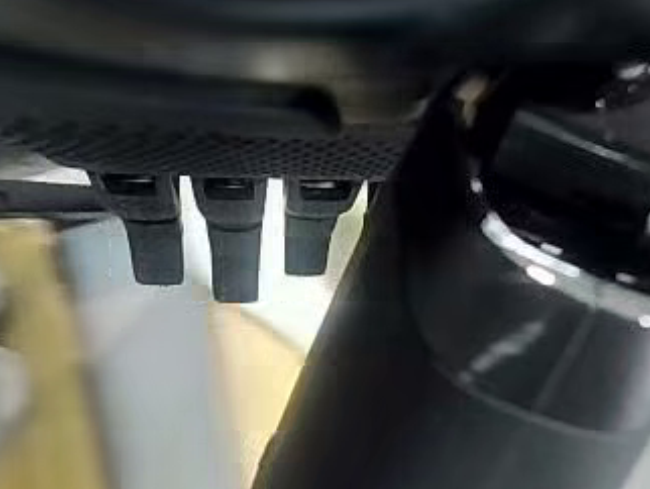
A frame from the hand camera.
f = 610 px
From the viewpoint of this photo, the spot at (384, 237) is 73 mm away.
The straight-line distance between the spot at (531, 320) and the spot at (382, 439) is 23 mm.
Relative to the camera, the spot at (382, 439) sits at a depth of 73 mm.
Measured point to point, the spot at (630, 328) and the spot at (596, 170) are 17 mm apart.
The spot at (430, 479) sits 71 mm from the camera.
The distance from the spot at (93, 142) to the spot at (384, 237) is 37 mm.
